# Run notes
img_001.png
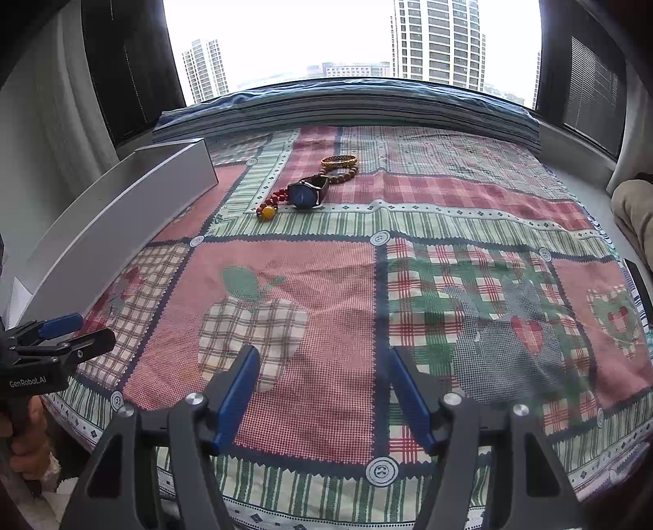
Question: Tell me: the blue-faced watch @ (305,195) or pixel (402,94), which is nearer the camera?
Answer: blue-faced watch @ (305,195)

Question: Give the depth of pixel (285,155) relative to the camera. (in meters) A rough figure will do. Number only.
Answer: 0.47

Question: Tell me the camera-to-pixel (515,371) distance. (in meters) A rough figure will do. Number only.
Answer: 0.16

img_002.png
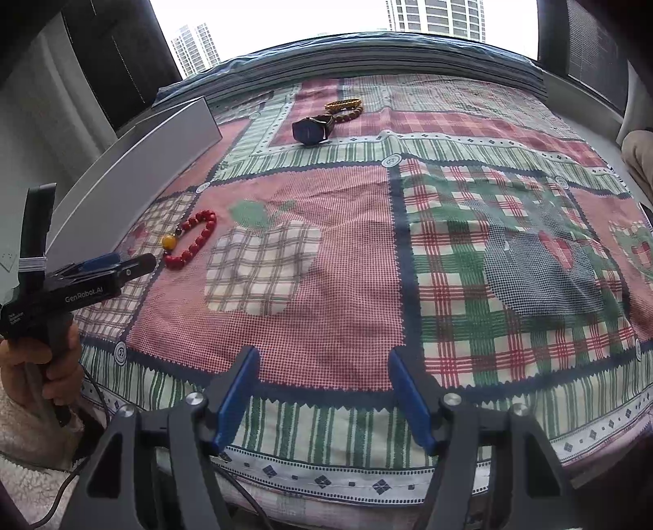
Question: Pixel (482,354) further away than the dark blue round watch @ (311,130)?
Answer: No

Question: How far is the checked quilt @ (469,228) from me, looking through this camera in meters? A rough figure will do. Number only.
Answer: 0.17

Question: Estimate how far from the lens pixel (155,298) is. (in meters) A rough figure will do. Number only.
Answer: 0.20

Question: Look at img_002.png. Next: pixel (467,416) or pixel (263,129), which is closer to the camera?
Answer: pixel (467,416)

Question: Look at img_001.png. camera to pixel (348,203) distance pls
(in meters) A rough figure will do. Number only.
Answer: 0.33

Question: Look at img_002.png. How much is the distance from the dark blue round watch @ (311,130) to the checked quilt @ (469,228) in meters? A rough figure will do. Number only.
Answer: 0.23

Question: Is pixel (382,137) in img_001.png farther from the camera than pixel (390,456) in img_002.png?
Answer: Yes

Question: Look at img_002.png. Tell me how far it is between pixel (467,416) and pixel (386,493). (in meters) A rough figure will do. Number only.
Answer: 0.08

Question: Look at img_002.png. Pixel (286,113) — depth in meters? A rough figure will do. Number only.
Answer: 0.40

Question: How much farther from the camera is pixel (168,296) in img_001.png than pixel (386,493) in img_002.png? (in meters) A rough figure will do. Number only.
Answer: 0.17

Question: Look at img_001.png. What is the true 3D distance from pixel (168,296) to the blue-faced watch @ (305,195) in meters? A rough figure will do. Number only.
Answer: 0.22

